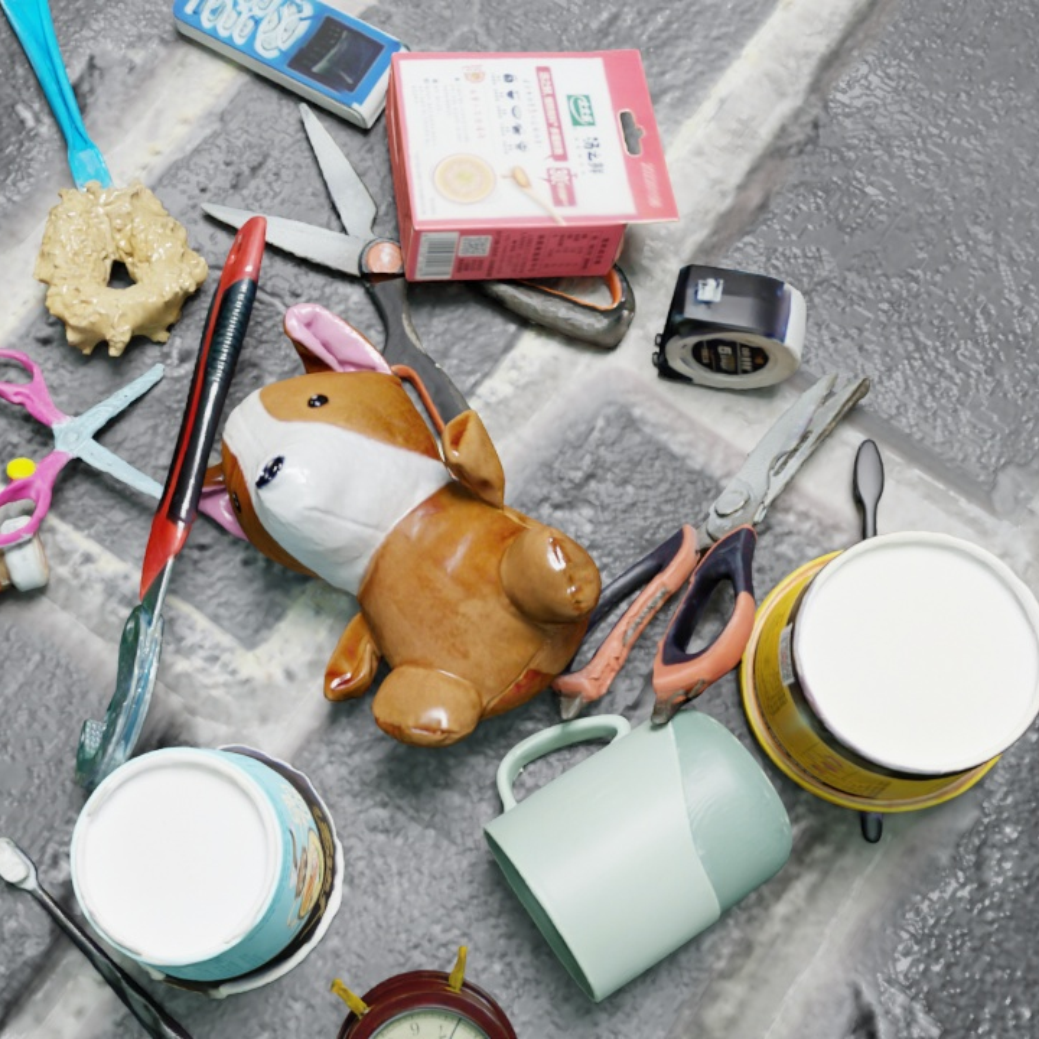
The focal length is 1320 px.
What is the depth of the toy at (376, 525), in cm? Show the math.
Opposite edges: (286, 312), (570, 663)
Physical size parallel to the image plane ~ 19.7 cm
Size in the image = sqrt((570 - 286)**2 + (663 - 312)**2) = 452 px
Distance from the camera = focal length * physical size / size in the image = 1320 * 19.7 / 452 = 57.5 cm
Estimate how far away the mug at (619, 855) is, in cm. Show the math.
Opposite edges: (518, 900), (745, 749)
Physical size parallel to the image plane ~ 11.7 cm
Size in the image = sqrt((745 - 518)**2 + (900 - 749)**2) = 273 px
Distance from the camera = focal length * physical size / size in the image = 1320 * 11.7 / 273 = 56.6 cm
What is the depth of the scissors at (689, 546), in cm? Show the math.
Opposite edges: (868, 378), (560, 717)
Physical size parallel to the image plane ~ 20.7 cm
Size in the image = sqrt((868 - 560)**2 + (717 - 378)**2) = 458 px
Distance from the camera = focal length * physical size / size in the image = 1320 * 20.7 / 458 = 59.7 cm
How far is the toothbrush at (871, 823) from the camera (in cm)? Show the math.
Opposite edges: (868, 438), (868, 842)
Physical size parallel to the image plane ~ 18.8 cm
Size in the image = 842 - 438 = 404 px
Distance from the camera = focal length * physical size / size in the image = 1320 * 18.8 / 404 = 61.4 cm
